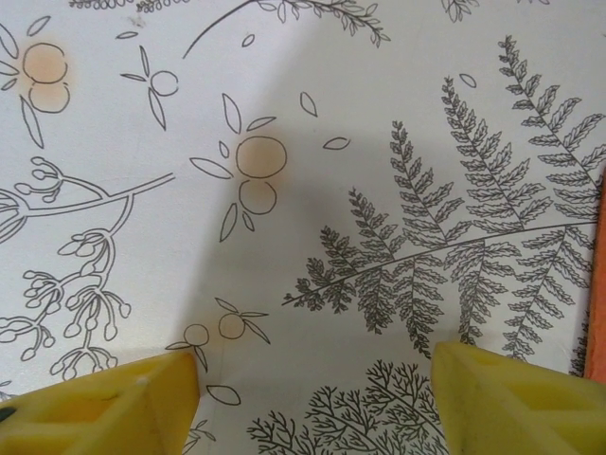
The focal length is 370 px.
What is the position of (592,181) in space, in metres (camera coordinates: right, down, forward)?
(0.078, -0.013, 0.099)

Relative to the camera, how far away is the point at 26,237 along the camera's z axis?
9.1cm

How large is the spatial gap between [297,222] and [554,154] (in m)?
0.071

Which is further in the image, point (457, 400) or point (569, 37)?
point (569, 37)

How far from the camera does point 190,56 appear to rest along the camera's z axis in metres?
0.093

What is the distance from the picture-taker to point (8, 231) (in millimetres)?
90

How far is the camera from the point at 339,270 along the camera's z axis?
0.095 meters

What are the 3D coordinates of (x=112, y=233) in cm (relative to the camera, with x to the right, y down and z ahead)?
(-4.9, 0.1, 9.2)

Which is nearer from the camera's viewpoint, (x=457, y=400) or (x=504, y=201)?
(x=457, y=400)

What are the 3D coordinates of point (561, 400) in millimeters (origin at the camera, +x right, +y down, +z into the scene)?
(47, 32, 67)

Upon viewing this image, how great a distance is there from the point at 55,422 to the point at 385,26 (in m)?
0.112

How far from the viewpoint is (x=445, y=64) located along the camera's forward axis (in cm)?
9.6

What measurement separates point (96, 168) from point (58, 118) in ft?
0.050

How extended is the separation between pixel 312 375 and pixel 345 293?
0.075ft

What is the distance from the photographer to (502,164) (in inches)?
3.84

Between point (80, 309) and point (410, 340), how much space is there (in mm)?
84

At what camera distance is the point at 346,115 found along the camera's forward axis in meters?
0.095

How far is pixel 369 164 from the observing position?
3.76 inches

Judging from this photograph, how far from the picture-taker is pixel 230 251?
0.094 meters

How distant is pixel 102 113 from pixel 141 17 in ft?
0.085
